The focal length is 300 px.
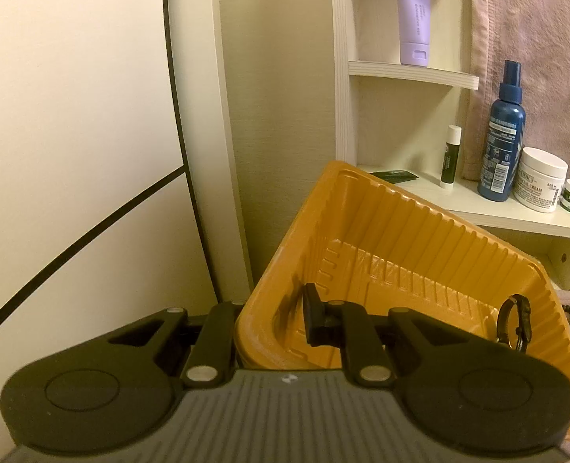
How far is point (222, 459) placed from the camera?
38mm

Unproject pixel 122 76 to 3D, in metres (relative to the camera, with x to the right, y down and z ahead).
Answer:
(-0.168, -0.157, 0.240)

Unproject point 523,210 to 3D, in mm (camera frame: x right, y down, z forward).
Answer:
(256, -18, 243)

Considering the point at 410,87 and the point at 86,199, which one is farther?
the point at 410,87

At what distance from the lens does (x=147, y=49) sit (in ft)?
0.857

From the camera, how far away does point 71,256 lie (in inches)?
8.62

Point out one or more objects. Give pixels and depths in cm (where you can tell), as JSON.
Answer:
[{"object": "black ring-shaped bracelet", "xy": [517, 323]}, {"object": "orange ribbed plastic tray", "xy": [416, 212], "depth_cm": 24.6}]

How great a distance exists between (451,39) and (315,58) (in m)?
0.163

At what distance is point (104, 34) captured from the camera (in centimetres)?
19.9

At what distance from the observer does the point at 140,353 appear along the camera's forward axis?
0.065 meters

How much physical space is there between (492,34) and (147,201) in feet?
1.425

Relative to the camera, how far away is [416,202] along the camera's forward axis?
24.4 centimetres

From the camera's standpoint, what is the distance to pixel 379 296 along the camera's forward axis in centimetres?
22.5

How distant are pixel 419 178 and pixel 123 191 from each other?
329mm

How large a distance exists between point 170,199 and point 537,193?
43.5 cm

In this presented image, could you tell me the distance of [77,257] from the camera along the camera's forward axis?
22.5 centimetres

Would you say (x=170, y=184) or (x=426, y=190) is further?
(x=170, y=184)
